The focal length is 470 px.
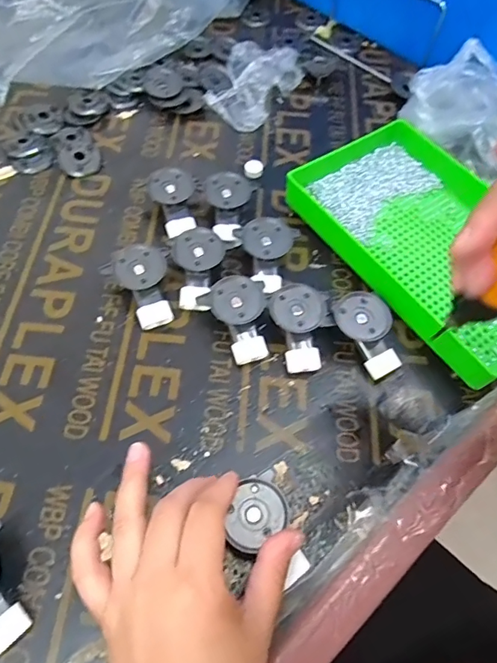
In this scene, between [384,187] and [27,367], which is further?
[384,187]

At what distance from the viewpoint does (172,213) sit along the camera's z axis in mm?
429

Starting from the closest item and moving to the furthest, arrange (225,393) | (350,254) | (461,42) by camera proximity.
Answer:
(225,393) → (350,254) → (461,42)

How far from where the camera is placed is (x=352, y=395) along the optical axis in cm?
36.1

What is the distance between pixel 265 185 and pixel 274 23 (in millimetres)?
302

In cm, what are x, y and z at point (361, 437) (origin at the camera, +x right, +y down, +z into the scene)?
(8.3, 7.8, 34.4)

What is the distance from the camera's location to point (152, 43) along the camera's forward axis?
0.55 meters

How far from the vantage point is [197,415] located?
13.77 inches

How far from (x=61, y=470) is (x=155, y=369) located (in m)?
0.10

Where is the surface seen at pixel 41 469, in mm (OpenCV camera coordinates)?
(-143, 96, 325)

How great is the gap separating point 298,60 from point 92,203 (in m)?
0.31

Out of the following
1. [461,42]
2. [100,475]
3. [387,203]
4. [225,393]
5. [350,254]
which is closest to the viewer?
[100,475]

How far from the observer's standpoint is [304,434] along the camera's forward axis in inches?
13.57

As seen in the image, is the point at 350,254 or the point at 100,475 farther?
the point at 350,254

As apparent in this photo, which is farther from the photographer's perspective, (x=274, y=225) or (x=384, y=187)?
(x=384, y=187)

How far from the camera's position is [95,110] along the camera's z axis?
1.665 ft

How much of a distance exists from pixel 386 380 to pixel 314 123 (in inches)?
12.34

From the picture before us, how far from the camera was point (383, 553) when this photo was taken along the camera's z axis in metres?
0.30

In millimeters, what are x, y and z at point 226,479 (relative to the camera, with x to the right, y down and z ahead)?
(-14, 92, 290)

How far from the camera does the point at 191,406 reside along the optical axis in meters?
0.35

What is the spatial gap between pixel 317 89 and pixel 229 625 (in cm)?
54.5

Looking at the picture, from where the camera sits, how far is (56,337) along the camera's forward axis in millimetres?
377

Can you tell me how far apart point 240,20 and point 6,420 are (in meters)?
0.57
